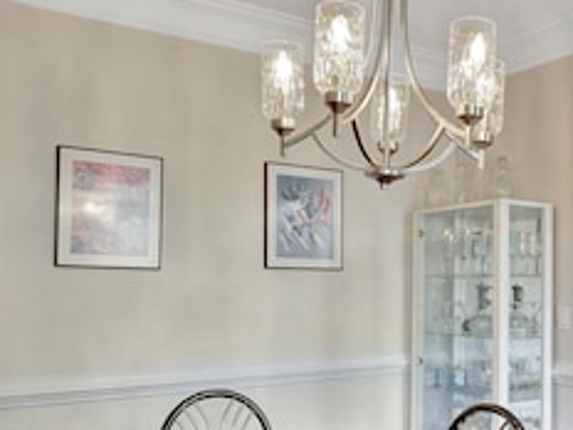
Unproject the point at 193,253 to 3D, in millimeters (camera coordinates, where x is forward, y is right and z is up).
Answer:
(3606, -419, -195)

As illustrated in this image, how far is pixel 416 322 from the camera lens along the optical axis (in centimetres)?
406

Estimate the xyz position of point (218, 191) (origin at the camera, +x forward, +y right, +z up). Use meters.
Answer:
(3.69, -0.31, 0.10)

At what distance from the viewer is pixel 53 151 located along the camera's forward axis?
3.36 meters

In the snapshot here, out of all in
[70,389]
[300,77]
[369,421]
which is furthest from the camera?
[369,421]

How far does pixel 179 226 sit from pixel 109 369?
0.72m

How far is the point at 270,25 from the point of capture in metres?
3.80

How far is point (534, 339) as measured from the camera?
361cm

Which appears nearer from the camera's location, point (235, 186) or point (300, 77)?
point (300, 77)

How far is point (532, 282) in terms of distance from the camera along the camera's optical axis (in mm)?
3676

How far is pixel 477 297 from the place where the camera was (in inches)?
151

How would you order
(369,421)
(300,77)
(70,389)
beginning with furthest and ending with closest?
(369,421), (70,389), (300,77)

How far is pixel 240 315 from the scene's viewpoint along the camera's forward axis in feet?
12.1

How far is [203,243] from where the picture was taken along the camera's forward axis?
11.9 ft

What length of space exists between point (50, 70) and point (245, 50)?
0.92 metres

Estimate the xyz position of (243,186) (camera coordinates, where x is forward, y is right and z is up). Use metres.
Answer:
(3.75, -0.19, 0.13)

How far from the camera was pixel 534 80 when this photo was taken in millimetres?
3879

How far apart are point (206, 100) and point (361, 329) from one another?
1.44m

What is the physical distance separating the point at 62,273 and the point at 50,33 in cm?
102

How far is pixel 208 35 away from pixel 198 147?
0.54 metres

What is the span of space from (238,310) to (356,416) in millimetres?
909

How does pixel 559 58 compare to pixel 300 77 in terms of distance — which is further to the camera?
pixel 559 58

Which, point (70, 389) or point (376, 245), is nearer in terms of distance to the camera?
point (70, 389)
